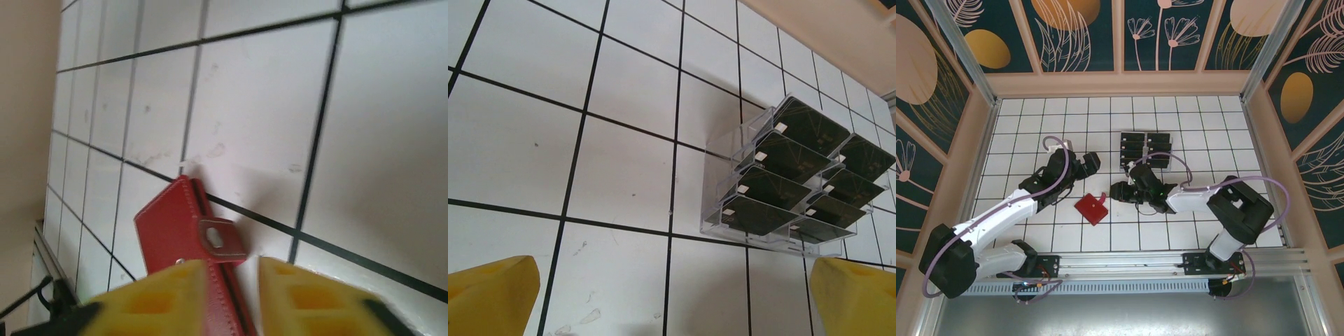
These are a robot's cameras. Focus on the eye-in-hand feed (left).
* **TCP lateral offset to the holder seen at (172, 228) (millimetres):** left: 35
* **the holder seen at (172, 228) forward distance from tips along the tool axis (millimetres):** 74
